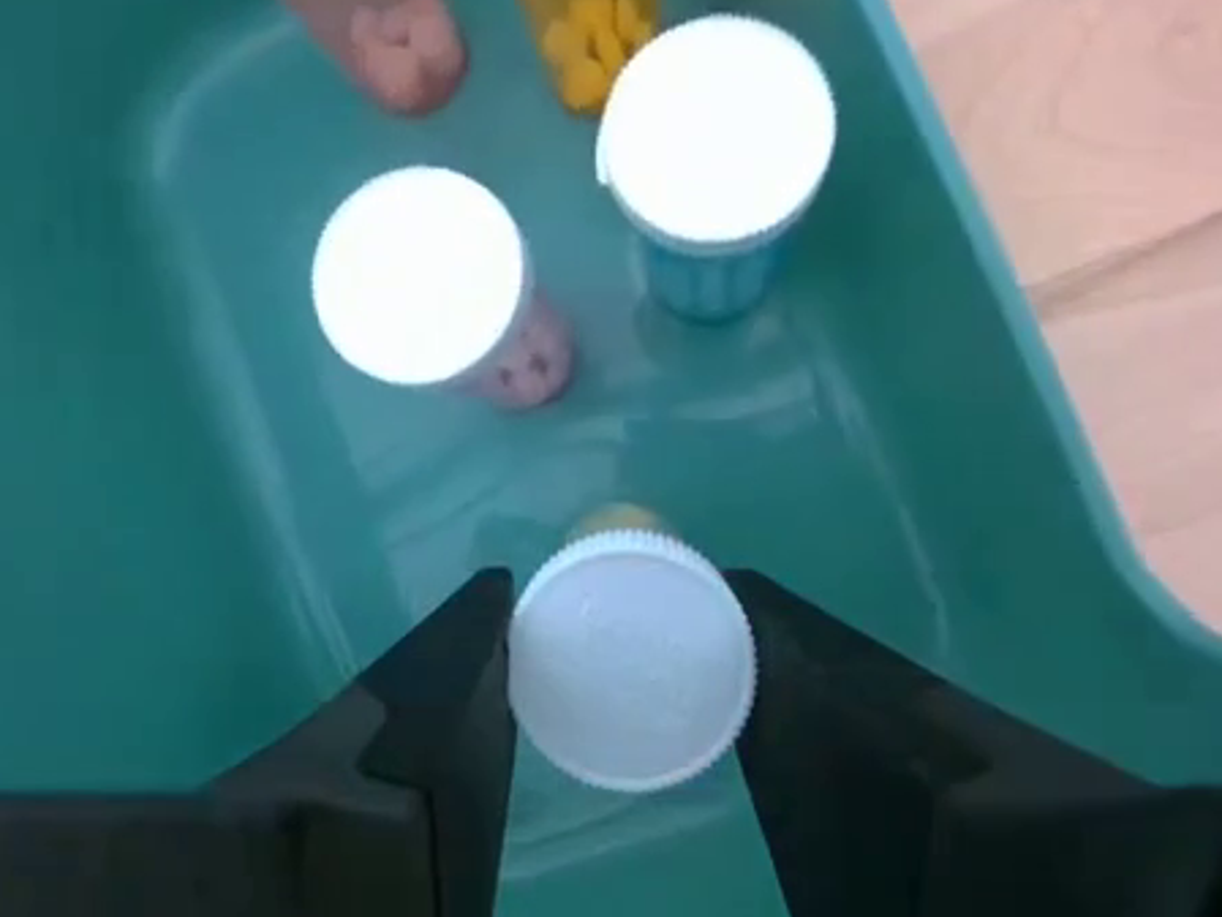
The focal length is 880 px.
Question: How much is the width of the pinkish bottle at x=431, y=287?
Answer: 0.025 metres

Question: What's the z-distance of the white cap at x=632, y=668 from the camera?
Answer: 0.091 metres

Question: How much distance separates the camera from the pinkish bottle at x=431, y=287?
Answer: 0.103 metres

